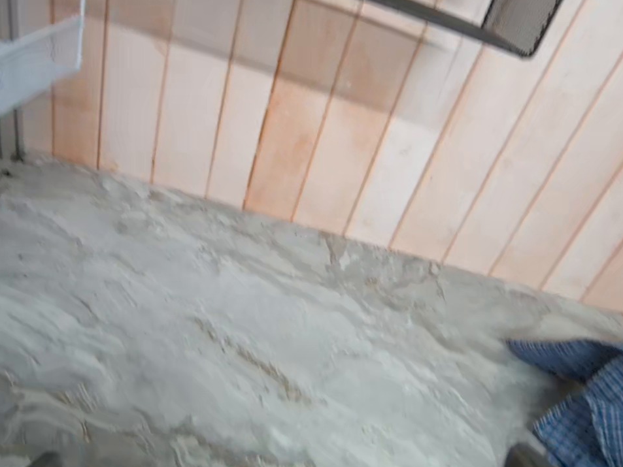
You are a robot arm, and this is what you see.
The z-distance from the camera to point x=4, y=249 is 36.9 cm.
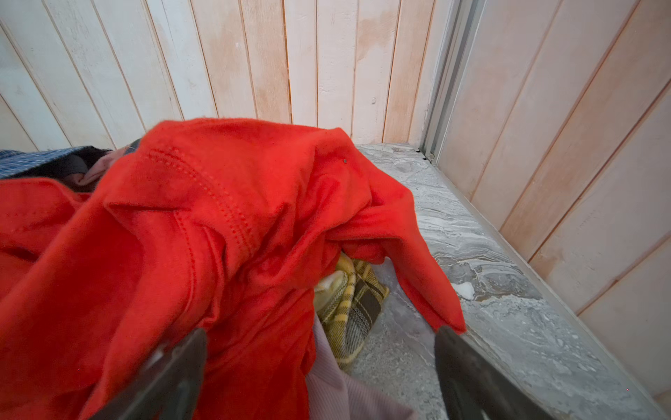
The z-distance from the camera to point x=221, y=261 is 9.8 cm.
